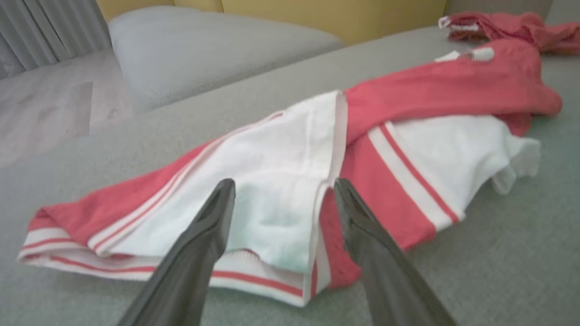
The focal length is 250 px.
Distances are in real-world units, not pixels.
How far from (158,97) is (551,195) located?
568mm

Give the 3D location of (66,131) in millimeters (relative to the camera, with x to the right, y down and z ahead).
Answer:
(-1118, -159, 1182)

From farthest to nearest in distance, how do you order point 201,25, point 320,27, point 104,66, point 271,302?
point 104,66 > point 201,25 > point 320,27 > point 271,302

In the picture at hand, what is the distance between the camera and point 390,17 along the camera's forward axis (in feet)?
2.104

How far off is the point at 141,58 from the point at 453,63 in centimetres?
76.7

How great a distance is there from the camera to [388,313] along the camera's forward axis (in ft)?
0.200

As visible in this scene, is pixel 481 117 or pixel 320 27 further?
pixel 320 27

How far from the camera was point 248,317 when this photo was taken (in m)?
0.118

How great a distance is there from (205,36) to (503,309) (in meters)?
0.808

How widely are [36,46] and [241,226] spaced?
375.8 cm

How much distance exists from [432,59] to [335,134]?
0.278m

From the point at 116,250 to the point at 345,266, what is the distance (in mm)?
124

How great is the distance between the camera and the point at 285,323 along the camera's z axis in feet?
0.378

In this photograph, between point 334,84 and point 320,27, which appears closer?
point 334,84

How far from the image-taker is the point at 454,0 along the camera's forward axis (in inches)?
28.41

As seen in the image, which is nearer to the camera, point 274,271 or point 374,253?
point 374,253

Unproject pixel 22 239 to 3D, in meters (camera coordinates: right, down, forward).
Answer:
(-0.190, 0.055, 0.162)

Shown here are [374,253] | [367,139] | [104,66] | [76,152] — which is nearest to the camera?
[374,253]

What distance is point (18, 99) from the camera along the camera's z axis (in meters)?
1.714

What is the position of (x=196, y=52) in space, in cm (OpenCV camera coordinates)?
(-22.9, -27.2, 60.5)

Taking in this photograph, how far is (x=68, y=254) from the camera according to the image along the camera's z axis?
0.135 m

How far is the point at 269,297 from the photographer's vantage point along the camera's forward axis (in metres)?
0.123

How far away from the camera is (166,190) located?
15.6 centimetres
